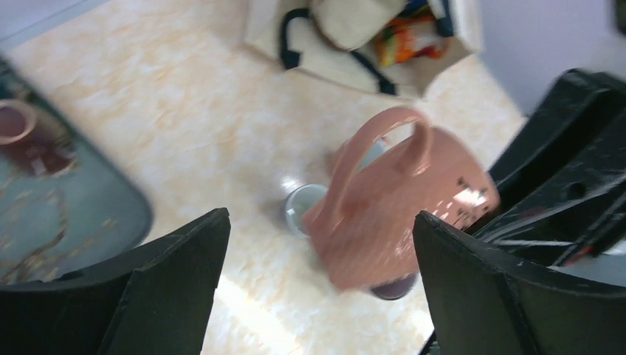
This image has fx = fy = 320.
(1) Sweeping your eyes across from the left edge, would the brown mug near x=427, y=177 be seen before or after the midpoint?
Solution: After.
(2) For someone standing behind the camera and looking the same way, is the brown mug to their right or left?
Solution: Right.
